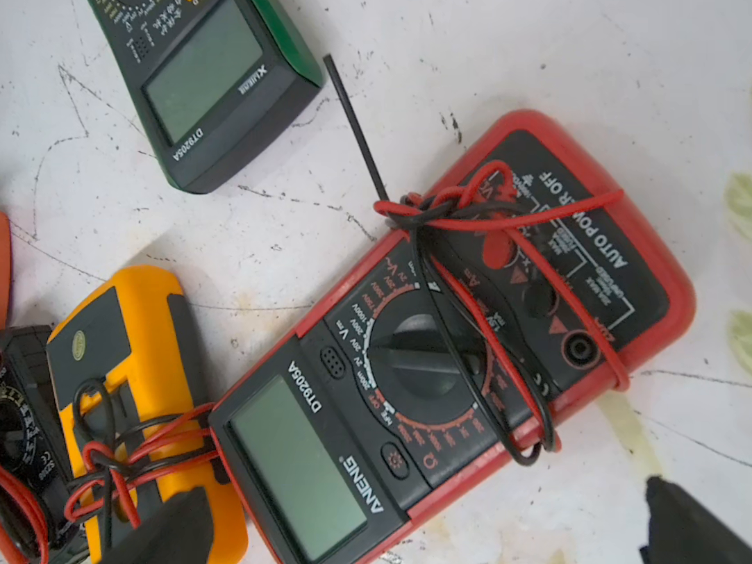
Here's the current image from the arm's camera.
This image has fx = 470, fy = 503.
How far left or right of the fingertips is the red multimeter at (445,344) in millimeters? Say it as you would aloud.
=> right by seven millimetres
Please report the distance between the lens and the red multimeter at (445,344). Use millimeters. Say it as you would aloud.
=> one hundred fifty-three millimetres
